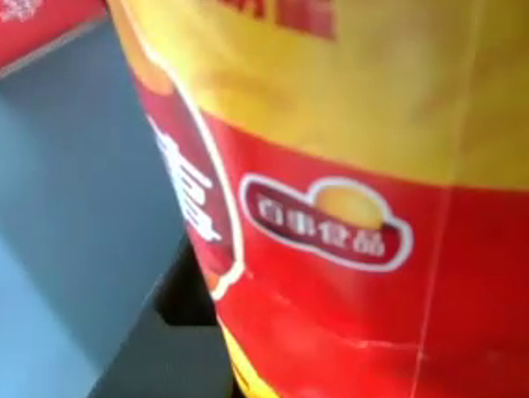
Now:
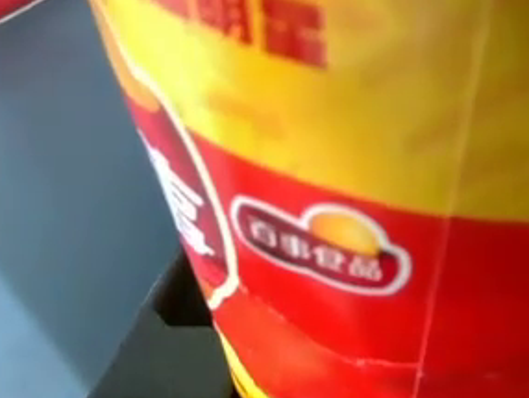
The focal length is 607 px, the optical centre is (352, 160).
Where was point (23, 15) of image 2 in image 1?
[59, 47]
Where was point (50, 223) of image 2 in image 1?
[80, 241]
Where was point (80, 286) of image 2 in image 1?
[105, 299]
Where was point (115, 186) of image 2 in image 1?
[139, 208]
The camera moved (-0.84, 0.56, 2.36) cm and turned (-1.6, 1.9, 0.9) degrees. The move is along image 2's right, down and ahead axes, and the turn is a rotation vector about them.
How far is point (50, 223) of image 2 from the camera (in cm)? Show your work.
Match in image 1: (80, 241)
Lens distortion: small
With the camera's turn undone = (80, 241) rotated by (1.6, -1.9, -0.9) degrees = (58, 229)
Disparity in x = 58 - 50 = 8 px, too small to triangulate
Depth: about 25.9 cm
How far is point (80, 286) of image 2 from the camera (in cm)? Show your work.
Match in image 1: (105, 299)
Lens distortion: small
With the camera's turn undone = (105, 299) rotated by (1.6, -1.9, -0.9) degrees = (85, 287)
Disparity in x = 85 - 80 = 5 px, too small to triangulate
Depth: about 23.6 cm
